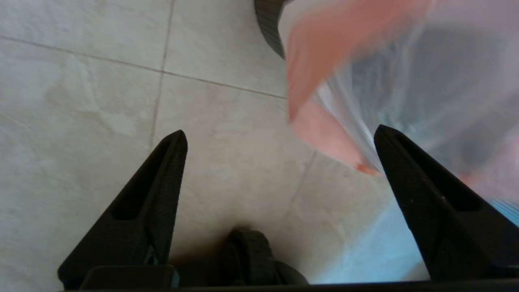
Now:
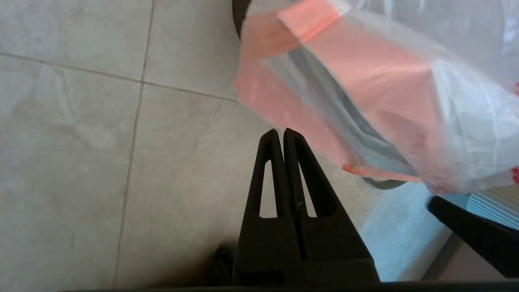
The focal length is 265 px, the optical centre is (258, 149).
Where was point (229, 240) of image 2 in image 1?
[243, 224]
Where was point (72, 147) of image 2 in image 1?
[97, 132]
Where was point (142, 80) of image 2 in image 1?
[162, 70]
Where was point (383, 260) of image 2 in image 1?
[395, 252]
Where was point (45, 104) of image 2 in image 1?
[72, 91]
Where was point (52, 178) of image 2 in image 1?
[80, 160]
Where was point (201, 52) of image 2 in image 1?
[221, 42]
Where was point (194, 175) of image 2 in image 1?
[210, 162]
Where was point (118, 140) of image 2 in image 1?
[139, 127]
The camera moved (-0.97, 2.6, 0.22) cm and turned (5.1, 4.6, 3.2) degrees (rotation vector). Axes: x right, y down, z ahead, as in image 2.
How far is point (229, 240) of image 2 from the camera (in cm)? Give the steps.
Match in image 1: (243, 224)
Lens distortion: small
With the camera's turn undone = (243, 224) rotated by (-5.1, -4.6, -3.2) degrees = (226, 252)
Disparity in y = 252 - 240 = 12 px
Pixels from centre = 252 - 149 = 103 px
Depth = (focal length × move down - pixels from centre × move ahead) / disparity = (265 × 2.6 - 103 × 0.22) / 12 = (689 - 22.66) / 12 = 666.34 / 12 = 55.5 cm
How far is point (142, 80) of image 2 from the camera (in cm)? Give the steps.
Match in image 1: (162, 70)
Lens distortion: small
With the camera's turn undone = (162, 70) rotated by (-5.1, -4.6, -3.2) degrees = (136, 99)
Disparity in y = 99 - 80 = 19 px
Pixels from centre = 99 - 149 = -50 px
Depth = (focal length × move down - pixels from centre × move ahead) / disparity = (265 × 2.6 - (-50) × 0.22) / 19 = (689 - (-11)) / 19 = 700 / 19 = 36.8 cm
